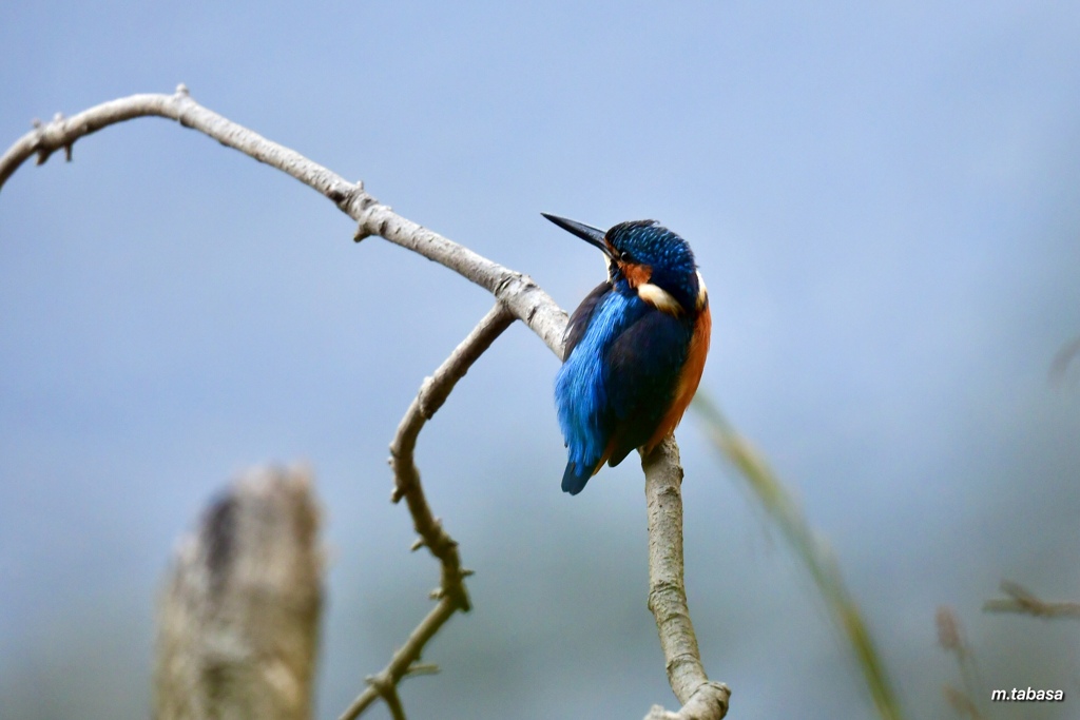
(1) How wide is the kingfisher bird, so I know how far to open the claw in cm? Tell me briefly.
Solution: roughly 6.3 centimetres
(2) What's the distance to the kingfisher bird from the camera position in cm? Tell me briefly.
Solution: I'd estimate 64.8 centimetres.
